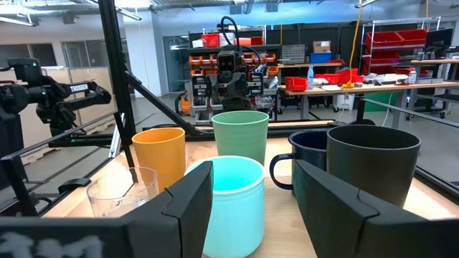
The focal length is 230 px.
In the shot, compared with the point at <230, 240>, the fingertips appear higher.
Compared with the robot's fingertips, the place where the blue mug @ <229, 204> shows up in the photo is lower.
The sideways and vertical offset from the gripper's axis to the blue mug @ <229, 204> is 1.2 cm to the left and 8.2 cm down.
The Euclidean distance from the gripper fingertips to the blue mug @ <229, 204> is 11.4 cm.
